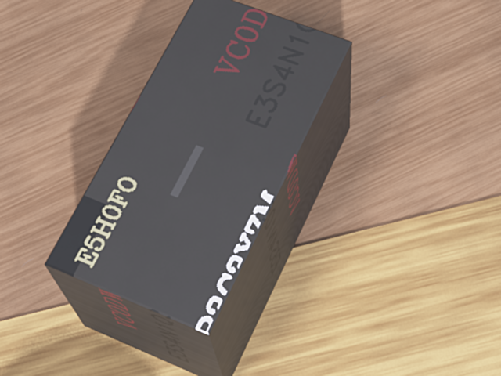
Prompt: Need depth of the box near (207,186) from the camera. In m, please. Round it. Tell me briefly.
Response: 0.42 m, roughly.

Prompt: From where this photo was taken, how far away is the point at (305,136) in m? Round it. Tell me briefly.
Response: 0.43 m.

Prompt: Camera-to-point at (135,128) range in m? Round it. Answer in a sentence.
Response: The point at (135,128) sits about 0.44 m away.

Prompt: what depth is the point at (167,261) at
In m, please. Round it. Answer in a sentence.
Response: That's 0.41 m.

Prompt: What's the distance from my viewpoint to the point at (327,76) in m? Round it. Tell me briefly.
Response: Approximately 0.44 m.

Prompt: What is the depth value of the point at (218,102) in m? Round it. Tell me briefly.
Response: 0.44 m, roughly.

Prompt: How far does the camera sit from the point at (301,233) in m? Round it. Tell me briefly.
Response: Estimated at 0.50 m.

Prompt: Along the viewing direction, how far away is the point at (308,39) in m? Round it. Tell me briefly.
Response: 0.45 m or so.

